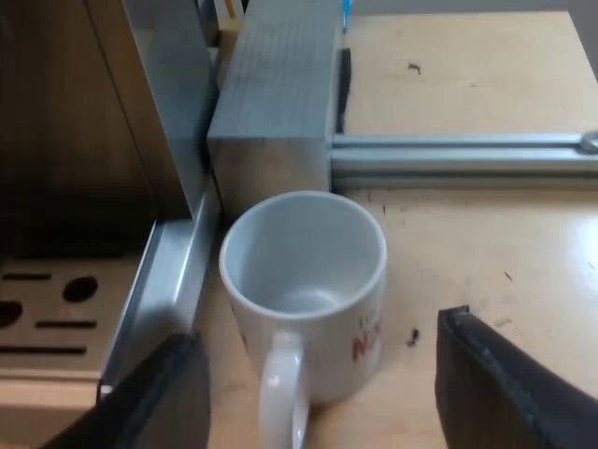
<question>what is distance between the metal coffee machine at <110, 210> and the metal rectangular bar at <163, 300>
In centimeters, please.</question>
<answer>7.6 cm.</answer>
